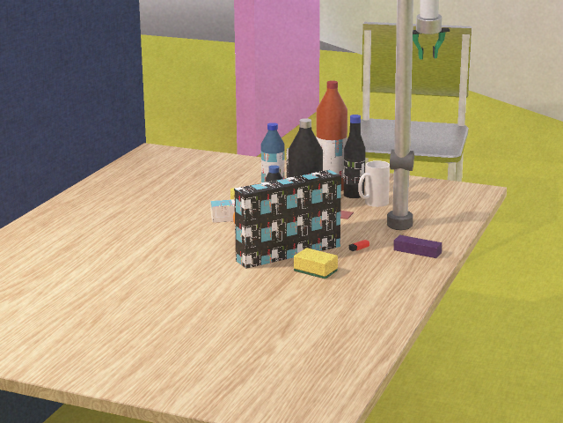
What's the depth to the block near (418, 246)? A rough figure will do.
9 feet

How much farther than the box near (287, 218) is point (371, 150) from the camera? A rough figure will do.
5 feet

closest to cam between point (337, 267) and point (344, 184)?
point (337, 267)

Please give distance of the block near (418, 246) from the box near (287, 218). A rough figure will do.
1 foot

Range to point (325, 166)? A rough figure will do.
11 feet

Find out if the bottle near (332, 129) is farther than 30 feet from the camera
no

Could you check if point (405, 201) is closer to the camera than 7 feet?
no

